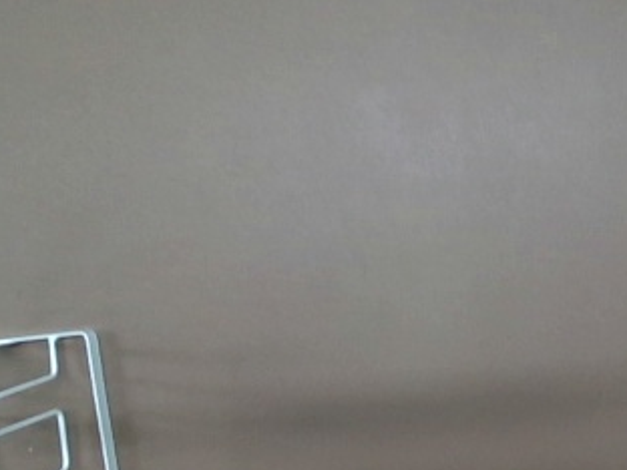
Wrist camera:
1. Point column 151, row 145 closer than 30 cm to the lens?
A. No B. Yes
A
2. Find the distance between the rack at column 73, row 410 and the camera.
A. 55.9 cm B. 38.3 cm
A
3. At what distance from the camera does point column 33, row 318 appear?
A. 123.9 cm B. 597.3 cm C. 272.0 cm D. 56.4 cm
D
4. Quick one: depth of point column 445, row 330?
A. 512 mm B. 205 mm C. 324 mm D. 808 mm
A
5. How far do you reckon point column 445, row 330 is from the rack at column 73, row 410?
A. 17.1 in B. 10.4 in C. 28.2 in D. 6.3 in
B
